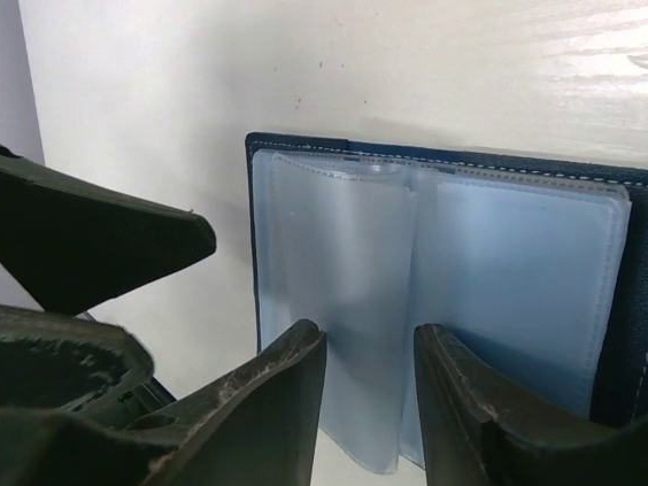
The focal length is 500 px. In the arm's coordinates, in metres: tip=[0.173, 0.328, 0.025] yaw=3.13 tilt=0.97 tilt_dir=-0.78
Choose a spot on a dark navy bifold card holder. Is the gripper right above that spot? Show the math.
Dark navy bifold card holder: at (414, 194)
Where the gripper would land: (390, 327)
Offset right in the picture: about 0.006 m
Offset up in the picture: about 0.041 m
Picture right, in the arm's axes = (cos(yaw), sin(yaw)) = (cos(3.13), sin(3.13)) = (-1.000, 0.012)
Picture up, in the arm's axes = (-sin(yaw), cos(yaw)) = (-0.012, -1.000)
Move = offset right * picture right + offset up * picture up = 0.006 * (-1.000, 0.012) + 0.041 * (-0.012, -1.000) = (-0.006, -0.041) m
Goal = tip + move = (0.173, 0.328) + (-0.006, -0.041) = (0.167, 0.287) m
Distance to move = sqrt((-0.006)^2 + (-0.041)^2) = 0.041 m
Lined up (within 0.02 m)? 0.041 >= 0.02, so no
